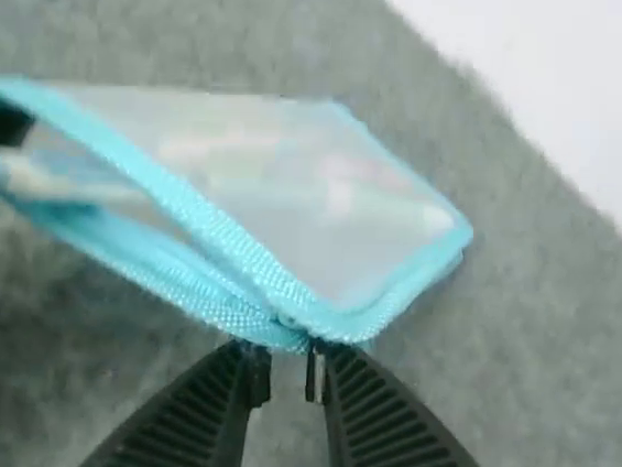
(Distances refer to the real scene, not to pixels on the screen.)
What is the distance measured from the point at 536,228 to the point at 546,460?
15.1 cm

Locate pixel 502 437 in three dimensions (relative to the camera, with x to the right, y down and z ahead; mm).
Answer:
(102, 108, 259)

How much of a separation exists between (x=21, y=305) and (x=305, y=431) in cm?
13.3

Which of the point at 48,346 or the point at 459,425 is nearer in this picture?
the point at 48,346

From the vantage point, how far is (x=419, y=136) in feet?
1.11

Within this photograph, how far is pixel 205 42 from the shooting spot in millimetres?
307

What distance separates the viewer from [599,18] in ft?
1.08

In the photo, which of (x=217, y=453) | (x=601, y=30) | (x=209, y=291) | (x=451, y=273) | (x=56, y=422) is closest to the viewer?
(x=217, y=453)

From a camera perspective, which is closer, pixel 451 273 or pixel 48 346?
pixel 48 346

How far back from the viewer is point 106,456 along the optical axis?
0.252 feet

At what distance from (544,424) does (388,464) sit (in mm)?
233

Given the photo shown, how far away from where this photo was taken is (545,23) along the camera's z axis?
1.137 ft

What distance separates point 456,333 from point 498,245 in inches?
2.96

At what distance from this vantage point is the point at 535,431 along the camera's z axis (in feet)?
0.88

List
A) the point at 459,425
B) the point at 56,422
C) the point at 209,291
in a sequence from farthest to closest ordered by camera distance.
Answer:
the point at 459,425, the point at 56,422, the point at 209,291

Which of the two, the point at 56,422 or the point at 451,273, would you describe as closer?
the point at 56,422

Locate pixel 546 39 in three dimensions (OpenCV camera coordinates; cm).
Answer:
(16.8, -13.8, 35.4)

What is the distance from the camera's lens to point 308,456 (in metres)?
0.22

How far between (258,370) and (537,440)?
0.730 feet

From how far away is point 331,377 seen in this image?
0.352 ft

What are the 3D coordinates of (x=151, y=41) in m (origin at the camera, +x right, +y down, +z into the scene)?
(-0.092, -0.111, 0.293)

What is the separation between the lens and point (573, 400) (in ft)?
0.94

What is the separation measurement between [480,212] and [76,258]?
242mm
